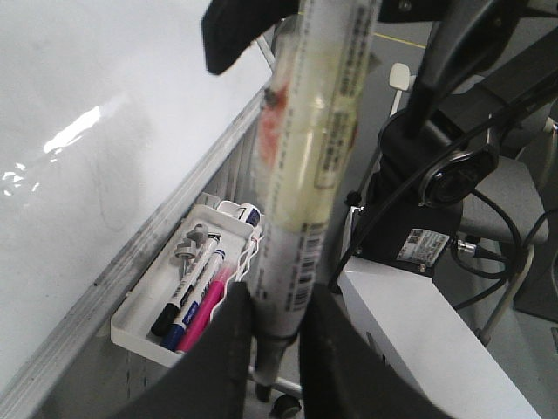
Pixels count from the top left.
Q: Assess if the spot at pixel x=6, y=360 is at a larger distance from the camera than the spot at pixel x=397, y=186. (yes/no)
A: no
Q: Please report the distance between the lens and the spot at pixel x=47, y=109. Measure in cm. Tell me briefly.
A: 27.3cm.
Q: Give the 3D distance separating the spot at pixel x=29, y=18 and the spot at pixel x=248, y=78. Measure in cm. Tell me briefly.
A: Approximately 26.8cm.
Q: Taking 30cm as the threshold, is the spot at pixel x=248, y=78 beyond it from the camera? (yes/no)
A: yes
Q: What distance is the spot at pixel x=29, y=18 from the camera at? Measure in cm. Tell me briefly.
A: The spot at pixel x=29, y=18 sits about 27.8cm away.
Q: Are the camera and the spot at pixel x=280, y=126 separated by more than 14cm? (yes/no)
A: no
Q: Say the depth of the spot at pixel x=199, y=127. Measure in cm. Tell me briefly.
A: The camera is 41.0cm from the spot at pixel x=199, y=127.
